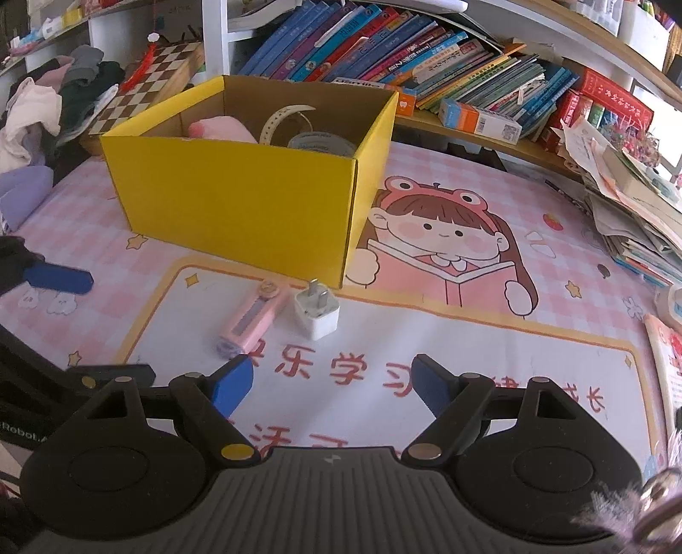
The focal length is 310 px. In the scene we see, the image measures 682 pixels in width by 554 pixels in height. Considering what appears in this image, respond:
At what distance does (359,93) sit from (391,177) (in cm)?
11.9

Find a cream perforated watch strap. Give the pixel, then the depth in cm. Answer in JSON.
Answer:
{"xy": [279, 116], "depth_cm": 32.4}

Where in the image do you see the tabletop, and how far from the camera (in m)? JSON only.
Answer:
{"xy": [469, 341], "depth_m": 0.237}

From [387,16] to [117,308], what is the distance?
57.6 cm

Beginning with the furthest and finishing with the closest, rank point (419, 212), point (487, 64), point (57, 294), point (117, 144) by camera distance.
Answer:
point (487, 64) → point (419, 212) → point (57, 294) → point (117, 144)

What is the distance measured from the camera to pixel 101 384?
11.0 centimetres

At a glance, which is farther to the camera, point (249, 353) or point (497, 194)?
point (497, 194)

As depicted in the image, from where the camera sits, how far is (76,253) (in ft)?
0.89

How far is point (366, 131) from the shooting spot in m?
0.35

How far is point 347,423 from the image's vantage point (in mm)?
191

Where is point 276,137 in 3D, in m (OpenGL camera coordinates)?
(-0.070, 0.192, -0.386)

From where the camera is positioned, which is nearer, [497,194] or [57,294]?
[57,294]

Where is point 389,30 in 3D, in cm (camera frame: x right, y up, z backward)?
(10.3, 43.4, -41.2)

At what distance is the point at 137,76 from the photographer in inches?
16.91

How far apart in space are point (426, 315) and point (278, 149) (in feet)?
0.56

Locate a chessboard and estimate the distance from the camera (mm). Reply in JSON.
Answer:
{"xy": [144, 98], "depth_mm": 407}

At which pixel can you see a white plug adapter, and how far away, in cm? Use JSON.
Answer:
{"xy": [316, 315], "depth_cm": 21.4}

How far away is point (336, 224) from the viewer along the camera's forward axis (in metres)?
0.21

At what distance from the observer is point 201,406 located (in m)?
0.07

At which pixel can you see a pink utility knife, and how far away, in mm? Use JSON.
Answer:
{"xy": [252, 320], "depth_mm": 221}

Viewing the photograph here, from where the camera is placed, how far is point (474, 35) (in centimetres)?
37.9

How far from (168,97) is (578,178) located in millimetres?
751

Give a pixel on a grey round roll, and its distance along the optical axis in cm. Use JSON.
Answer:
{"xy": [322, 142], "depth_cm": 34.1}
